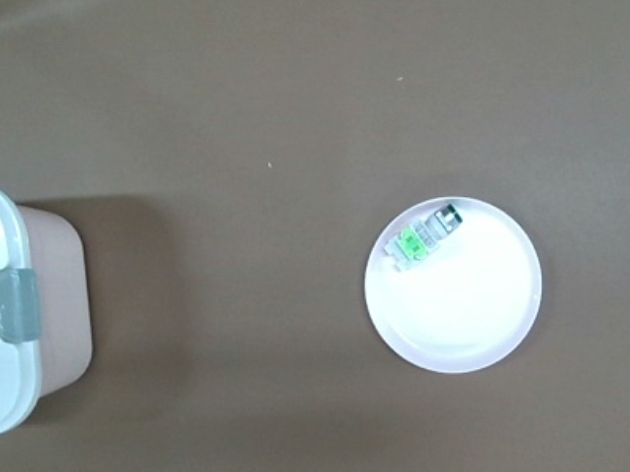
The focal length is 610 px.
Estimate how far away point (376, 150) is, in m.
0.656
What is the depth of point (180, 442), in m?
0.703
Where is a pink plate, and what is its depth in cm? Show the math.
Pixel: (458, 313)
Edges: (391, 222), (516, 347)
Size in the image = sqrt((516 - 391)^2 + (347 - 222)^2) = 177 px
Real size ≈ 18.6 cm
Distance = focal length * real size / size in the image = 610 * 18.6 / 177 = 64.1 cm
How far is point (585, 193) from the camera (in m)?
0.640
